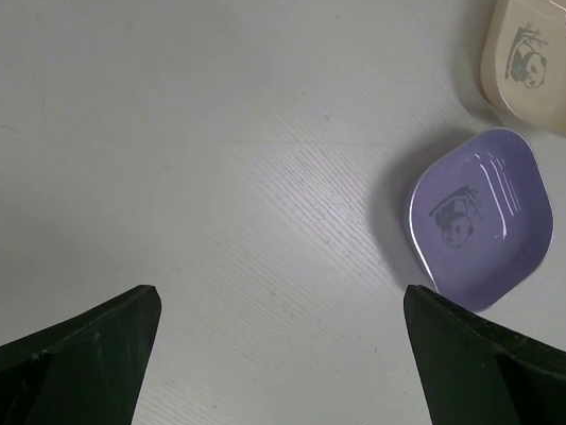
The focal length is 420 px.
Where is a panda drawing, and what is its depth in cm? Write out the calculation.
Location: (528, 64)
Edge pixels: (523, 82), (537, 31)
Size in pixels = sqrt((537 - 523)^2 + (82 - 31)^2) = 53 px
Physical size: about 4.9 cm
Depth = focal length * physical size / size in pixels = 420 * 4.9 / 53 = 38.8 cm
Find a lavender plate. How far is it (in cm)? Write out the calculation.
Location: (478, 221)
Edge pixels: (421, 259), (542, 184)
Size in pixels = sqrt((542 - 421)^2 + (259 - 184)^2) = 142 px
Physical size: about 12.9 cm
Depth = focal length * physical size / size in pixels = 420 * 12.9 / 142 = 38.2 cm
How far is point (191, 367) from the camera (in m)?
0.318
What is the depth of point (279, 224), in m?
0.327
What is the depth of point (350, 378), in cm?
36.8
